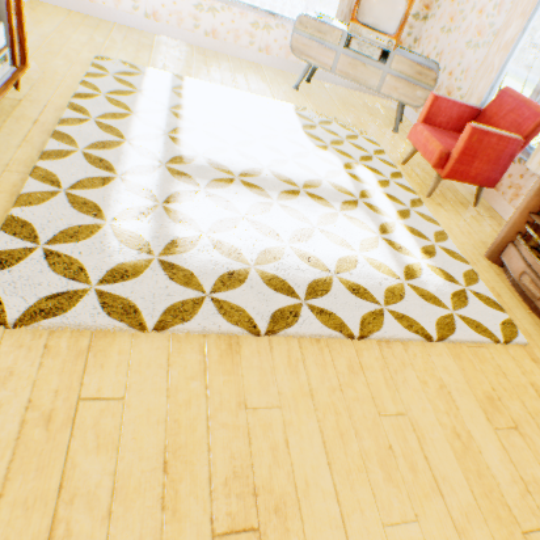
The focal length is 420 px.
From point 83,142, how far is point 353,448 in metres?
2.91

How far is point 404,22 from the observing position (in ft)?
17.1

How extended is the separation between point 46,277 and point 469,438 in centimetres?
233

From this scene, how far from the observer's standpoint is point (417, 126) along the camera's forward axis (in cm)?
455

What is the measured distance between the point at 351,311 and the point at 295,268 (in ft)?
1.60

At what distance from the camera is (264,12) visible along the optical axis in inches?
247

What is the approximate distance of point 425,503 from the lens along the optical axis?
1785 mm

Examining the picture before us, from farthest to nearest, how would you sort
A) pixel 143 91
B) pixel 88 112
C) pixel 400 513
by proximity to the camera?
pixel 143 91 → pixel 88 112 → pixel 400 513

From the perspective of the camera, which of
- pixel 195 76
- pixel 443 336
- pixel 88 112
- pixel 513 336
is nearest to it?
pixel 443 336

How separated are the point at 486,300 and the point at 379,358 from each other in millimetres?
1289

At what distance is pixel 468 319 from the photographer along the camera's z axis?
2.85 metres

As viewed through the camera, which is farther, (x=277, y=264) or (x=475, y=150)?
(x=475, y=150)

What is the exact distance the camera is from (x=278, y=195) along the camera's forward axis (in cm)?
350

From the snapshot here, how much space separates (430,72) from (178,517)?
18.6 ft

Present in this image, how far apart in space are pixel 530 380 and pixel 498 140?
8.28 ft

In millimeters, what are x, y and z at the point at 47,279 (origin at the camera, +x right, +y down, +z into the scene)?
(-1087, 48, 2250)

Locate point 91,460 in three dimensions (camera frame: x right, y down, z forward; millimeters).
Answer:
(-651, 710, 1659)

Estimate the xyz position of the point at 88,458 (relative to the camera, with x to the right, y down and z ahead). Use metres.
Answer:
(-0.66, 0.70, 1.66)

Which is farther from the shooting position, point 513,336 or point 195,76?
point 195,76

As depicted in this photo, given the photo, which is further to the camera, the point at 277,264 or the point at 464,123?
the point at 464,123

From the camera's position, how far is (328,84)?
22.7 ft

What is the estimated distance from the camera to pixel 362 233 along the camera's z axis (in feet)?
11.1

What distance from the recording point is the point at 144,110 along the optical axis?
4.10 metres
